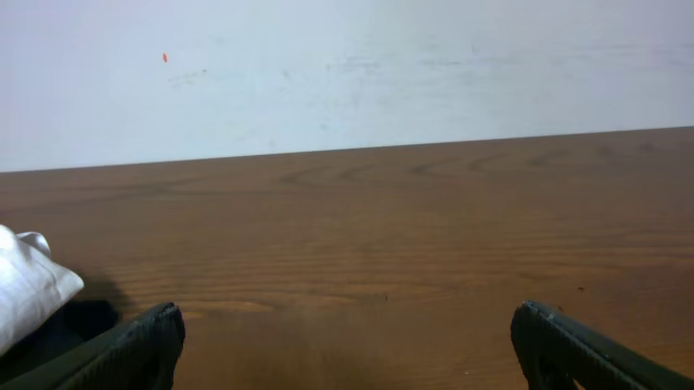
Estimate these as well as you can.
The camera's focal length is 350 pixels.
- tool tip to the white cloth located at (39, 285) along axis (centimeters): 10.2
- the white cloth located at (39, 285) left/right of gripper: left
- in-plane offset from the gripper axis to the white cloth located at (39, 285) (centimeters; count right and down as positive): -19.6, 7.7
